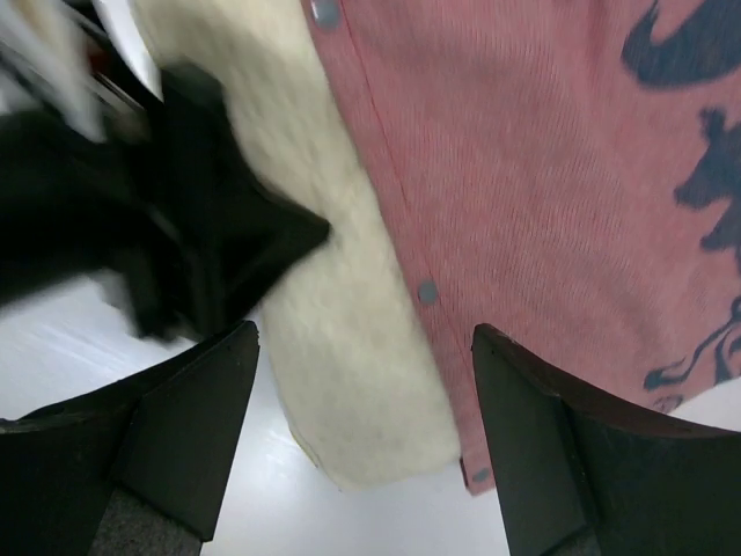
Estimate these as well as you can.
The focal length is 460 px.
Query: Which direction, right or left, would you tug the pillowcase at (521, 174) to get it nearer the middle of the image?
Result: left
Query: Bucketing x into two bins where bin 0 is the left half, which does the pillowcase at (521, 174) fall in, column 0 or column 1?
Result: column 1
